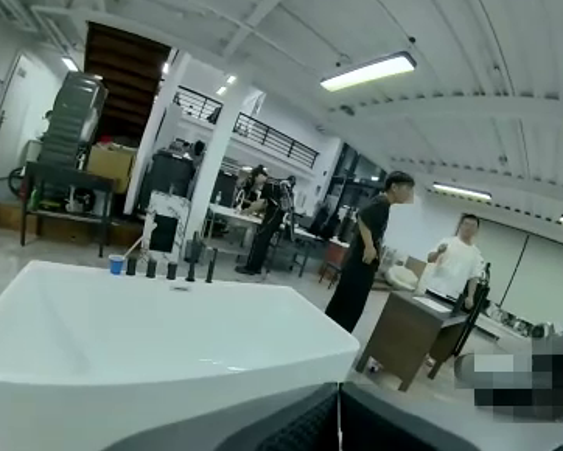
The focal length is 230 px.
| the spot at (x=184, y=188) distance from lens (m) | 3.34 |
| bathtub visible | Y |
